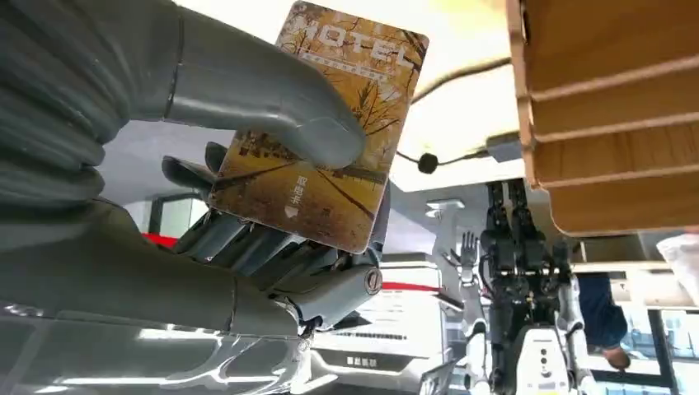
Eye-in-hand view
Judging from the image, how far is the surface at x=650, y=76 from the surface at x=334, y=339?
Answer:
8900mm
Depth estimate for the surface at x=584, y=140, please.
Answer:
160mm
Distance, the surface at x=584, y=140 to the surface at x=322, y=364?
Answer:
8972mm
Between the surface at x=650, y=76 and the surface at x=155, y=225, how much farther out is the latter?
Answer:
3201mm
Range to the surface at x=322, y=364?
Answer:
8230mm
what is distance of the surface at x=334, y=339 to the camera
Answer:
8362mm
What is the depth value of the surface at x=667, y=27?
Answer:
117mm
Quick sanity check: the surface at x=671, y=30 more than 200mm out from the camera?
Answer:
No
